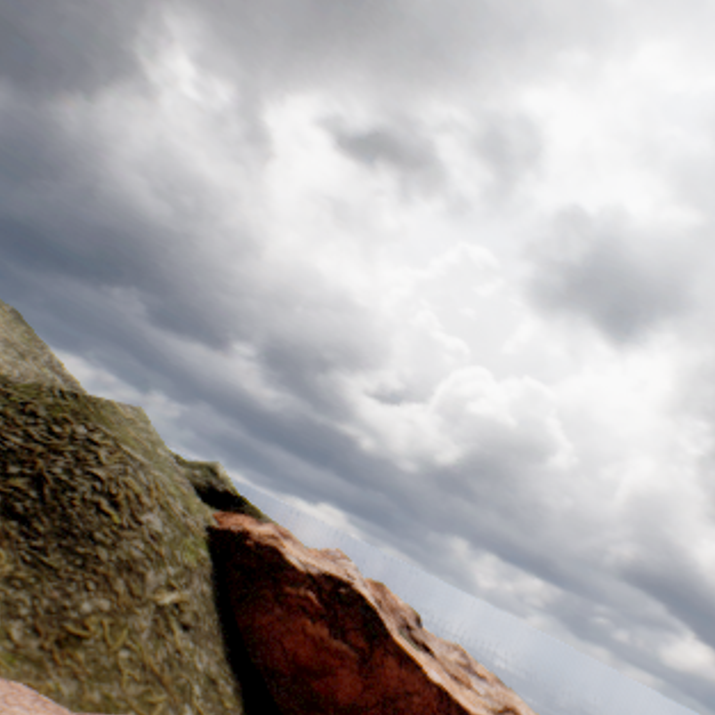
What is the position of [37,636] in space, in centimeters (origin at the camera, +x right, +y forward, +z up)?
(-1232, 3156, -1110)

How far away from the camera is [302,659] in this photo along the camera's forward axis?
42181mm

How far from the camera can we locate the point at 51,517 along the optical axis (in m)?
36.5

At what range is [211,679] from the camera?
3738 centimetres

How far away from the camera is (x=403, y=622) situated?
60.3m

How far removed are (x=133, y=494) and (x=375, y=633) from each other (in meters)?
15.7

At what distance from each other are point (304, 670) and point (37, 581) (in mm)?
15781

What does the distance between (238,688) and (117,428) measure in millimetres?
16837

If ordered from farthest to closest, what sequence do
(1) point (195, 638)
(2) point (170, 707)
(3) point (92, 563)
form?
(1) point (195, 638) → (3) point (92, 563) → (2) point (170, 707)

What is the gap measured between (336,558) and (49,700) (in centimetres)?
3117

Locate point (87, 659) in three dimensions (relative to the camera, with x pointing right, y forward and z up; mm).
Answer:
(-10688, 32288, -12406)

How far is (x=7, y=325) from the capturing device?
76.2m

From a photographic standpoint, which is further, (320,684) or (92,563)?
(320,684)

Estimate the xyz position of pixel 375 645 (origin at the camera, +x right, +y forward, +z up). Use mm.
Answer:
(1389, 42939, -16749)

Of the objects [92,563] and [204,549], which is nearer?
[92,563]

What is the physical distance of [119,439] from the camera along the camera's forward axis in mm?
45037

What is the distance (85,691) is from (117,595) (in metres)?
5.40

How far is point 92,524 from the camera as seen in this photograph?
1488 inches

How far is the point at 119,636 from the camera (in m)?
34.0

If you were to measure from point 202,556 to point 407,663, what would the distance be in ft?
43.6

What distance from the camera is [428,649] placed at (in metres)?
60.7

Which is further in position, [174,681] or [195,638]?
[195,638]

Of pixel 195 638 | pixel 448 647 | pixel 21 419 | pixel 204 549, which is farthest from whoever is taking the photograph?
pixel 448 647
